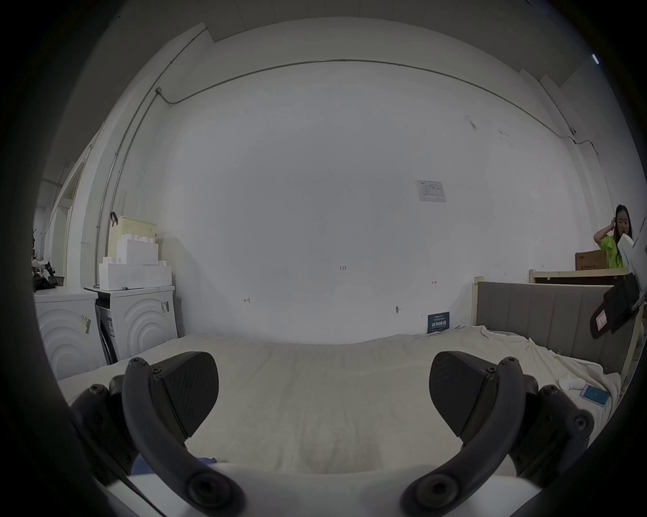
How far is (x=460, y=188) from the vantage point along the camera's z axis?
1.164 meters

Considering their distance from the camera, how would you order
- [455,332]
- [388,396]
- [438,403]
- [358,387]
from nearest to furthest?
[438,403] < [388,396] < [358,387] < [455,332]

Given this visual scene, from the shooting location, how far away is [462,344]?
0.762 metres

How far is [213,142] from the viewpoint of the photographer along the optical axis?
4.249 ft

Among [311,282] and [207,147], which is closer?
[311,282]

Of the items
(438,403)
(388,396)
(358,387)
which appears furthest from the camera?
(358,387)

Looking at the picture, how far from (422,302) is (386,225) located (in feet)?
1.849

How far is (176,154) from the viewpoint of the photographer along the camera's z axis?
132.2 centimetres

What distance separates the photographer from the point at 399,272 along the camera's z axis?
115.7 centimetres

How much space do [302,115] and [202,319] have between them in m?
1.791

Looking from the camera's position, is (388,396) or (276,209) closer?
(388,396)

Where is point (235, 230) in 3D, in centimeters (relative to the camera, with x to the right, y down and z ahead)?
(-62.0, -20.1, 123.6)

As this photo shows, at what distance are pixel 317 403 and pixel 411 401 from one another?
0.303 metres

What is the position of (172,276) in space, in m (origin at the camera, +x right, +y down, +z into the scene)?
(-1.255, 0.144, 1.251)

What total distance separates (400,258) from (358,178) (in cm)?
60.1

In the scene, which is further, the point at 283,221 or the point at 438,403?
the point at 283,221

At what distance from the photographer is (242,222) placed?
123.5 centimetres

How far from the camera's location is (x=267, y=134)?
126.5cm

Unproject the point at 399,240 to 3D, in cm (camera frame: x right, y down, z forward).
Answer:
(48.4, -12.0, 117.0)

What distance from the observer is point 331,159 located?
1225 mm

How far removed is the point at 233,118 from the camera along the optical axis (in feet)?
4.262

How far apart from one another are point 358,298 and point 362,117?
1.387m

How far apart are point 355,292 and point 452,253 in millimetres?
745
